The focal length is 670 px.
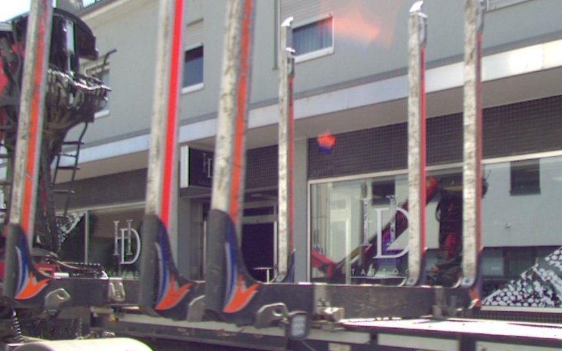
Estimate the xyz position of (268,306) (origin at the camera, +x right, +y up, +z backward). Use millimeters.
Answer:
(-80, -836, -4369)

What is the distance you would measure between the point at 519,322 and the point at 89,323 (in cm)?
479

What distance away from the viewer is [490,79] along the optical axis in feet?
14.7

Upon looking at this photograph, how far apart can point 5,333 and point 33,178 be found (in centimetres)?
152

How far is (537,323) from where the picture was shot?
280 centimetres

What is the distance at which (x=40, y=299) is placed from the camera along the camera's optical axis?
557 cm

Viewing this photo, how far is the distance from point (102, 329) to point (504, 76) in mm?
4481

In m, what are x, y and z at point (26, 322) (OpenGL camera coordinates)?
(-2.08, -1.17, -5.43)

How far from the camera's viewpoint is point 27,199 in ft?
20.5

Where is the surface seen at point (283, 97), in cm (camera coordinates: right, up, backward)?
(1, 29, -266)

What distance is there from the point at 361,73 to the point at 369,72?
0.09 feet

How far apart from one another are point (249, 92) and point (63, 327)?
4.06 metres

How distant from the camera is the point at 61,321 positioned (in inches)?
237

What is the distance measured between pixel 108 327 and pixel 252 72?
4.78m

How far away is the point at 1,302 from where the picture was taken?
5.35m

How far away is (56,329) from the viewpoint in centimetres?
575

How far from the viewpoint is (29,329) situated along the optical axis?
224 inches

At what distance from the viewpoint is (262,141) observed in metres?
2.64
